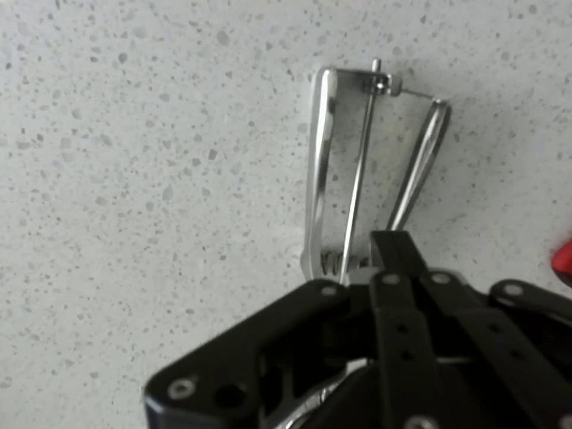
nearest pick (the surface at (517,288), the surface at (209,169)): surface at (517,288)
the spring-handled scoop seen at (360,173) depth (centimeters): 20.4
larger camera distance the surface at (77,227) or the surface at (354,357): surface at (77,227)
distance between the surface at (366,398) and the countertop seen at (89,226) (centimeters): 16.2
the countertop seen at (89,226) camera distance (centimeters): 20.4
